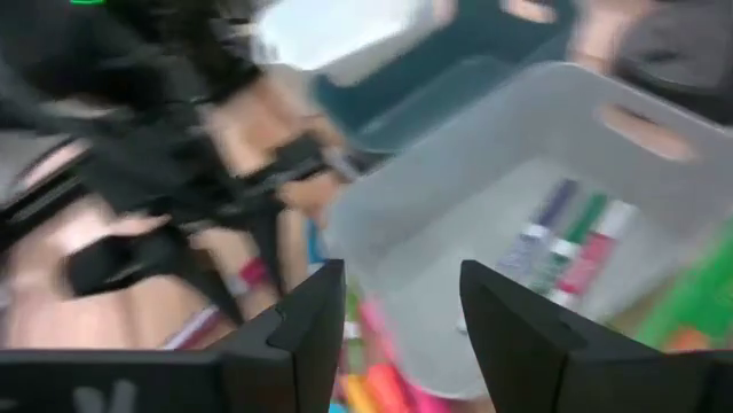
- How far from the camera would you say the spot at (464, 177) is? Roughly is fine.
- 28cm
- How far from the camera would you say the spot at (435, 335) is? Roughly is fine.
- 24cm
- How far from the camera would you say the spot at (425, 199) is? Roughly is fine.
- 27cm
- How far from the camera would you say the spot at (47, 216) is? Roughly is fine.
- 48cm
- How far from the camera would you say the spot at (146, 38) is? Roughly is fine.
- 22cm
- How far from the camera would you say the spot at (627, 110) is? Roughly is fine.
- 27cm
